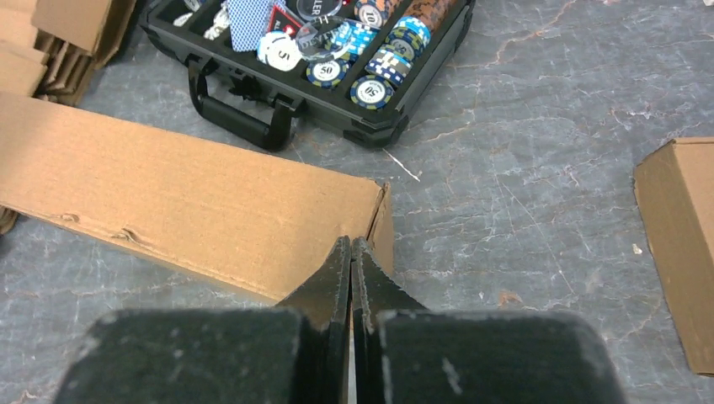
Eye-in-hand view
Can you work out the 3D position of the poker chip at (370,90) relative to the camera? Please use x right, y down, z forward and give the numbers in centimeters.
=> [1.5, -10.8, 34.9]
